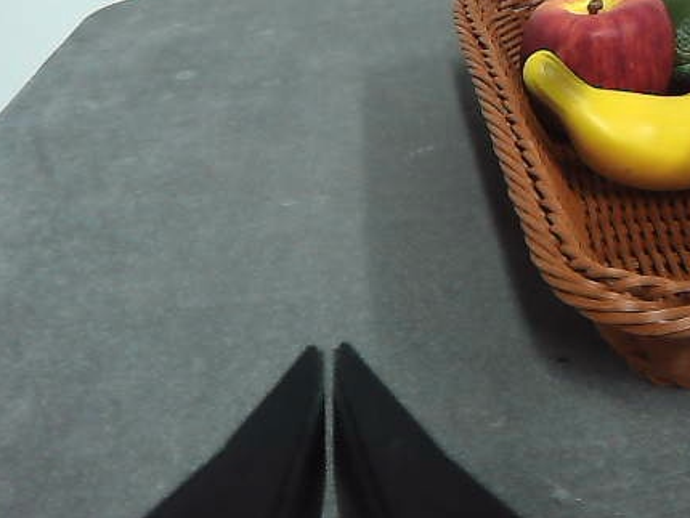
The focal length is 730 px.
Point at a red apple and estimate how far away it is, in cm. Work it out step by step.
Pixel: (608, 26)
Opposite edges: (526, 22), (674, 40)
Span in the image = √((674 - 526)² + (40 - 22)²) = 149 px
Real span ≈ 6.6 cm
Depth = focal length × real span / span in the image = 730 × 6.6 / 149 = 32.3 cm
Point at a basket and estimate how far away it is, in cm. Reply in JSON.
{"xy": [687, 302], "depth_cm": 19.9}
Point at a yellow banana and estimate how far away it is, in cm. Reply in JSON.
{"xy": [647, 141], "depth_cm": 28.8}
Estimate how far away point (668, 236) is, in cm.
29.4
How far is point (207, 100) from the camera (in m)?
0.495
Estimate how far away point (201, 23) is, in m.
0.643
